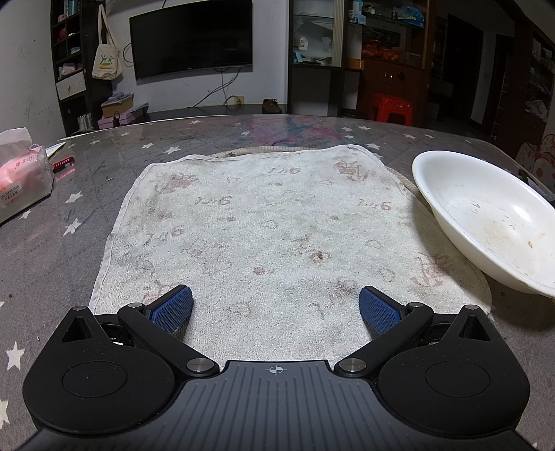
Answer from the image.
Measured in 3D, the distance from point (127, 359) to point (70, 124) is 2645 millimetres.
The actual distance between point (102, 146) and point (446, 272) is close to 518 millimetres.
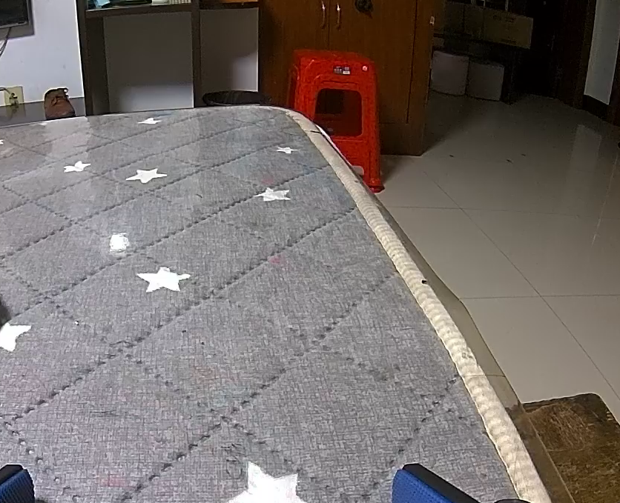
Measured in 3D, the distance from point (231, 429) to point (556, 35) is 5071 millimetres.
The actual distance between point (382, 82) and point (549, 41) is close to 2836 millimetres.
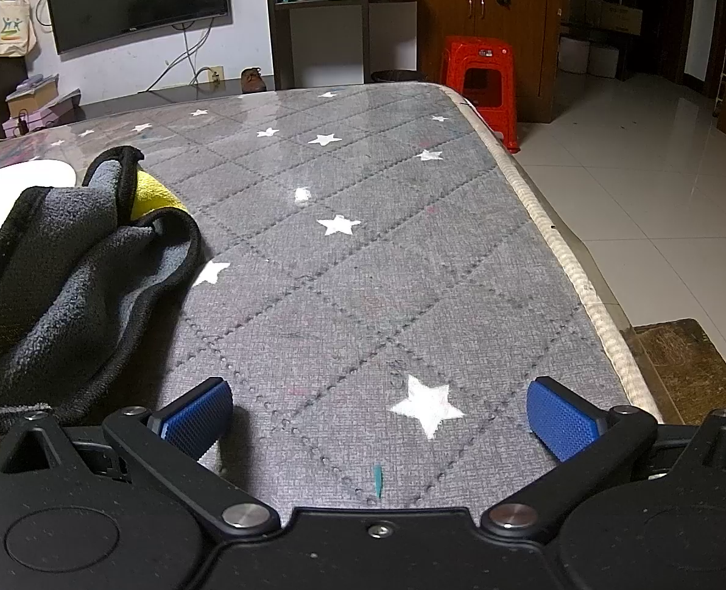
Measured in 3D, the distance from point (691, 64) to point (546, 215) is 4862 millimetres.
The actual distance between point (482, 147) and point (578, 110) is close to 2690 millimetres.
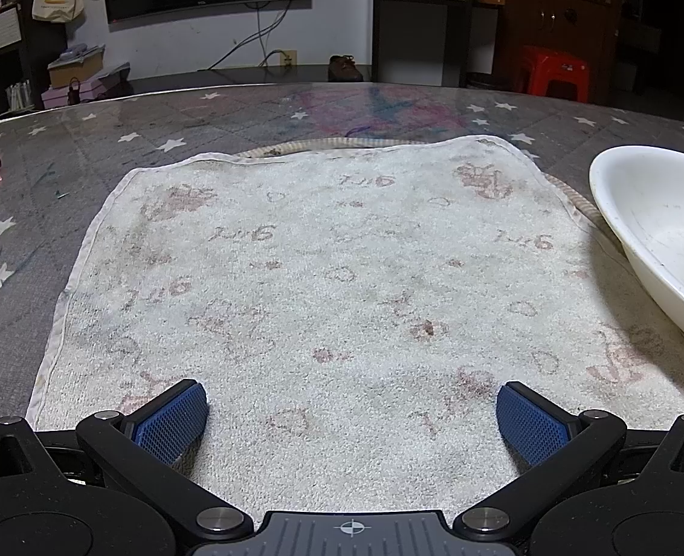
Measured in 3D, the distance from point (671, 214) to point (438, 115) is 221 millimetres.
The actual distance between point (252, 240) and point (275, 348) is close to 77 millimetres.
